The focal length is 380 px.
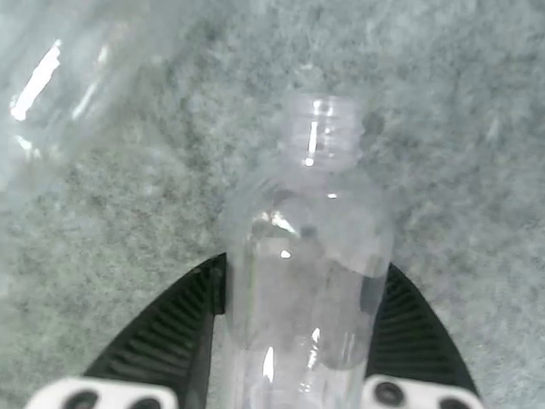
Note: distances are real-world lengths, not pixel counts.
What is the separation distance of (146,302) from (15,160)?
6.4 cm

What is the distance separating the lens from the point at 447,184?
5.00 inches

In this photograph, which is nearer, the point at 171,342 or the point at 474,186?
the point at 171,342

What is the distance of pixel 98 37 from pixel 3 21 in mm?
27

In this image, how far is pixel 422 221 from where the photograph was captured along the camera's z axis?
0.13 metres

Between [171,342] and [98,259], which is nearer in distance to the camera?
[171,342]

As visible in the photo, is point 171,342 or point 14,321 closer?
point 171,342

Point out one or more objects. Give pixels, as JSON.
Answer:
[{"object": "clear held bottle", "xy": [319, 188]}]

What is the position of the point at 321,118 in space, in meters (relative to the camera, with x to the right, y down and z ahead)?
(0.012, -0.026, 0.115)

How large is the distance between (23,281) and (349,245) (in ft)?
0.38

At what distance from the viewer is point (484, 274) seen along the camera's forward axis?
141 mm

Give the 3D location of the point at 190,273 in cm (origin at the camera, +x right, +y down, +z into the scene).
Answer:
(-2.8, 2.1, 11.9)

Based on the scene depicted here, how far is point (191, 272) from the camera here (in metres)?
0.12

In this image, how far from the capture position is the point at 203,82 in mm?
113

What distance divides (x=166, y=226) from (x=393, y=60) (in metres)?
0.09

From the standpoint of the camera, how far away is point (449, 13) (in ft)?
0.35

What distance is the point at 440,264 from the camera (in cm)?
13.9

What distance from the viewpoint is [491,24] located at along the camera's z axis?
108 mm
